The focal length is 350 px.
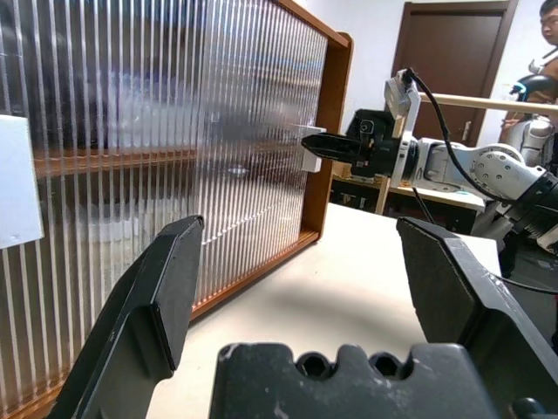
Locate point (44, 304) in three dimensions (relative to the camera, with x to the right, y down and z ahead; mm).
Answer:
(-145, 56, 208)

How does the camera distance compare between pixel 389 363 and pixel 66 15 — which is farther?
pixel 66 15

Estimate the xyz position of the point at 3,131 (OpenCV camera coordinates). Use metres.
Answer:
(-0.130, -0.039, 0.158)

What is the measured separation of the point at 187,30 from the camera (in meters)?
0.257

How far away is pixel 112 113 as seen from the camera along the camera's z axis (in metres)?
0.221

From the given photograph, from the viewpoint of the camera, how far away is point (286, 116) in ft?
1.321

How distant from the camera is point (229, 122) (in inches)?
12.68

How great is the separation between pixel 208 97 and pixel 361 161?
0.687 feet

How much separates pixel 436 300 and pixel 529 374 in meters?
0.025

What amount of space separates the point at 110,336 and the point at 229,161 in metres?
0.283

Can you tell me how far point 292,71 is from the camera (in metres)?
0.395

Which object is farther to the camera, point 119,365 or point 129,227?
point 129,227

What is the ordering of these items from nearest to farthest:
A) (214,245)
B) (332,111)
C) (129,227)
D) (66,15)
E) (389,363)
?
(389,363) → (66,15) → (129,227) → (214,245) → (332,111)

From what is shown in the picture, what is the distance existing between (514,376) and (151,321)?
0.071 m

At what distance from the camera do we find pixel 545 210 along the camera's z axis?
347mm

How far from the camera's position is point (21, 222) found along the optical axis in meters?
0.173

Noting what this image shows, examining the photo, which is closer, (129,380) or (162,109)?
(129,380)

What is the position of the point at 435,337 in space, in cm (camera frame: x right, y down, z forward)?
(3.8, 3.1, 8.3)

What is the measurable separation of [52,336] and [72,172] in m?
0.106

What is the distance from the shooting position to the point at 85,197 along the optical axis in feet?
0.709

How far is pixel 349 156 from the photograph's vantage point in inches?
16.77

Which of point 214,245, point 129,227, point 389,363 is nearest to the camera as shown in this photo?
point 389,363

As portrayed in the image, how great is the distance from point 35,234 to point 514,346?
0.691 ft
